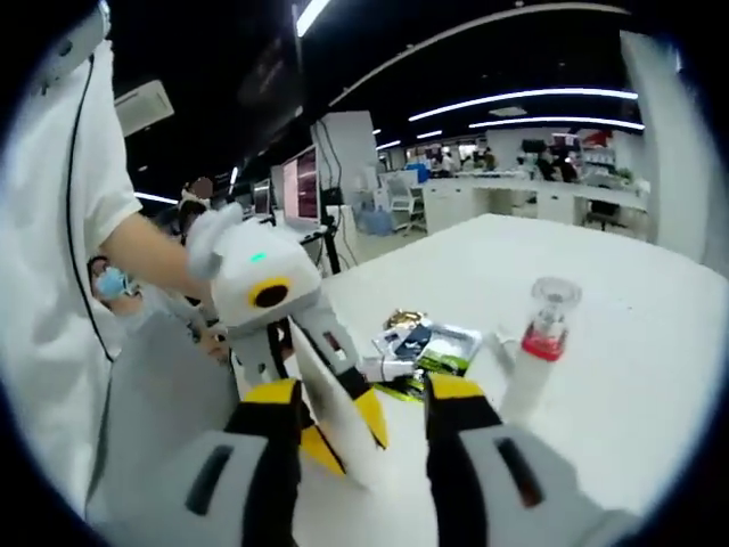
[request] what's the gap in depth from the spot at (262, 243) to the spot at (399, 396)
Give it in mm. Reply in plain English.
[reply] About 134 mm.
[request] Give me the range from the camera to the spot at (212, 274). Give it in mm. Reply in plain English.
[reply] That's 127 mm.
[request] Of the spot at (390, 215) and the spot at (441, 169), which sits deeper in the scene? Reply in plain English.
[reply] That would be the spot at (441, 169).
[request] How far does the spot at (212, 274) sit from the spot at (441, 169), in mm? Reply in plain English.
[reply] About 5150 mm apart.
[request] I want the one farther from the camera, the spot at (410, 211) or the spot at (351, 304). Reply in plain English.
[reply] The farther one is the spot at (410, 211).
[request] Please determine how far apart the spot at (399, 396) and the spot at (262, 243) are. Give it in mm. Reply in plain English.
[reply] Around 240 mm.
